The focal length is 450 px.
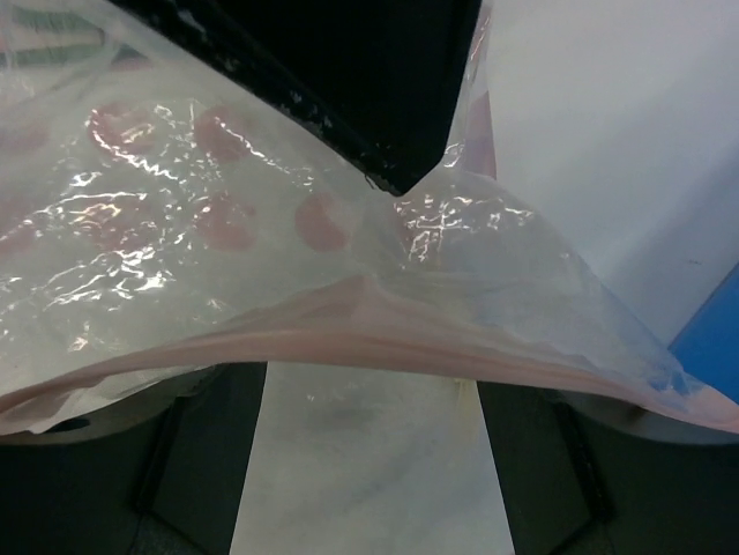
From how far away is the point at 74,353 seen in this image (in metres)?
0.162

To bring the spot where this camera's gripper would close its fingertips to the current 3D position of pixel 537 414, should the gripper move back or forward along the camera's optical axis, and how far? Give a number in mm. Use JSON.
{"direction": "back", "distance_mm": 56}

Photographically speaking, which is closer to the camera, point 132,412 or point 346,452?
point 132,412

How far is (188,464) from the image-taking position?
0.285 feet

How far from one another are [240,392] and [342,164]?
0.116 metres

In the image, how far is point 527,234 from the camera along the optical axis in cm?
21.5

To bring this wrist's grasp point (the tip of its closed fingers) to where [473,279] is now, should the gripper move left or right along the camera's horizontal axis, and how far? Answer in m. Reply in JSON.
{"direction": "right", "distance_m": 0.047}

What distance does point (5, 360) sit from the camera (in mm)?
156

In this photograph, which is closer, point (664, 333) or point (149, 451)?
point (149, 451)

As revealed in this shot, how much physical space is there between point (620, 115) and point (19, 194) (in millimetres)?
290

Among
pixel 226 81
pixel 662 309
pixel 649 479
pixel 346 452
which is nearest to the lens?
pixel 649 479

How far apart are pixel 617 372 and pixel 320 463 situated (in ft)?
0.460

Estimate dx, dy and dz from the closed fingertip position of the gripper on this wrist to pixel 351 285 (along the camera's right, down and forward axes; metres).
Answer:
(-0.008, -0.018, 0.041)

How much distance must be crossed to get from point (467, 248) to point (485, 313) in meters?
0.031

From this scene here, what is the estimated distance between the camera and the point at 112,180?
0.183 meters

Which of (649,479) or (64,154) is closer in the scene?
(649,479)

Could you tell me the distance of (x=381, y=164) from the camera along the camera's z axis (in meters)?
0.083

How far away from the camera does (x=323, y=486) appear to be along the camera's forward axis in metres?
0.169

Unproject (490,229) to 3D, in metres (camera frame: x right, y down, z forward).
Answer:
(0.054, -0.025, 0.211)

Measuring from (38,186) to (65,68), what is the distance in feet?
0.175

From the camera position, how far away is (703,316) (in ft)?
0.721

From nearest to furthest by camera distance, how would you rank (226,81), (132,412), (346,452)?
1. (132,412)
2. (346,452)
3. (226,81)

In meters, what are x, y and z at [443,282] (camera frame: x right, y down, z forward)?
(0.031, 0.000, 0.199)

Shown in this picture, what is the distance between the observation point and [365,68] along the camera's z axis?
0.220 ft

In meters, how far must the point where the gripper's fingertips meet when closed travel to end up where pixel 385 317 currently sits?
0.038

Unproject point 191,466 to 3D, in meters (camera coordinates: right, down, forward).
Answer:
(-0.036, 0.036, 0.088)

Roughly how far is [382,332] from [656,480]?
0.432 ft
